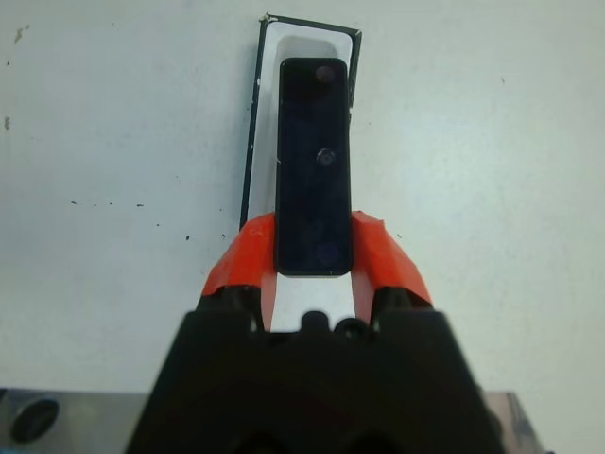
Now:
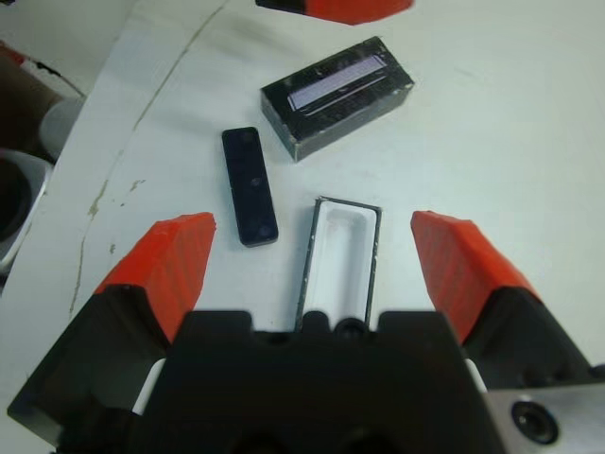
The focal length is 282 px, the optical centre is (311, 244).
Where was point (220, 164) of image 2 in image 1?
out of view
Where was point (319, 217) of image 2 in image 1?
[266, 48]
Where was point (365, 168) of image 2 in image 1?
out of view
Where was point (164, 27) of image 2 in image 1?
out of view
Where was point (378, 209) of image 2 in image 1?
[356, 34]
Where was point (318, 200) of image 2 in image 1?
[263, 22]
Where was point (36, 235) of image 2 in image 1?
out of view
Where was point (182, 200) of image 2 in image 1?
[80, 47]
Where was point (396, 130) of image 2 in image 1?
out of view
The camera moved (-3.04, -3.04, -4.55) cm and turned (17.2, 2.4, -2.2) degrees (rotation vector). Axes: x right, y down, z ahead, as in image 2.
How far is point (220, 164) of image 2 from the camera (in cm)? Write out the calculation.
Match in image 1: out of view, so can't triangulate
Depth by eye ≈ 22.0 cm
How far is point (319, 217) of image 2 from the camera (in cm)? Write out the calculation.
Match in image 1: (266, 48)
Lens distortion: small
With the camera's turn undone = (266, 48) rotated by (-17.2, -2.4, 2.2) degrees = (266, 152)
Disparity in y = 152 - 217 = -65 px
Pixels from centre = 152 - 244 = -92 px
Depth = (focal length · move down - pixels from centre · move ahead) / disparity = (282 · (-3.04) - (-92) · (-4.55)) / (-65) = (-857.28 - 418.6) / (-65) = -1275.88 / (-65) = 19.6 cm
